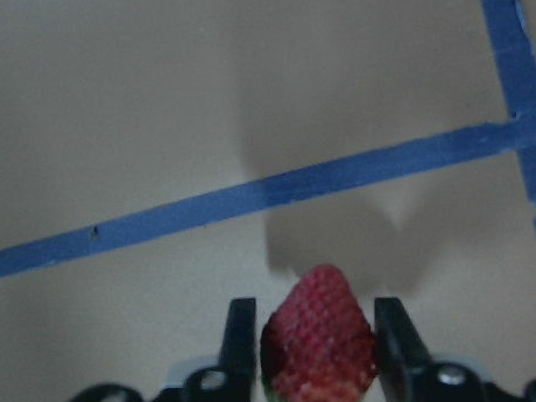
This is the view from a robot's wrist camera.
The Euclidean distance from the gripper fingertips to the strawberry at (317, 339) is 1.0 inches.
